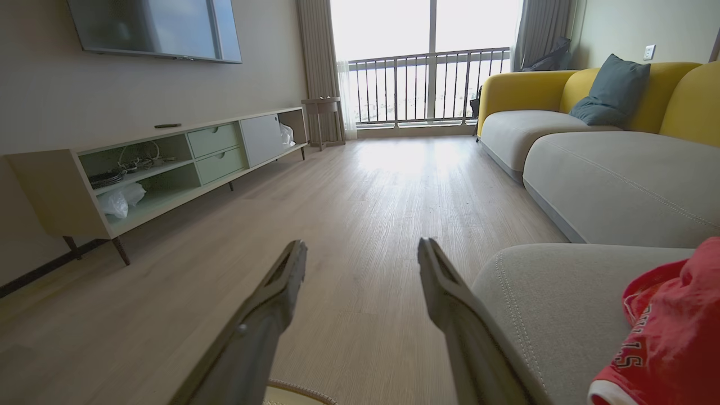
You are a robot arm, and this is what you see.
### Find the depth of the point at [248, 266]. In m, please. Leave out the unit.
1.09

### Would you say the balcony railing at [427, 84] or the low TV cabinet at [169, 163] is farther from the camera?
balcony railing

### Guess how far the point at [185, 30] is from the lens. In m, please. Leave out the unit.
1.65

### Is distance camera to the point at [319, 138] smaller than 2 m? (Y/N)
N

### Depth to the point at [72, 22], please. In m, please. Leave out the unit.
1.16

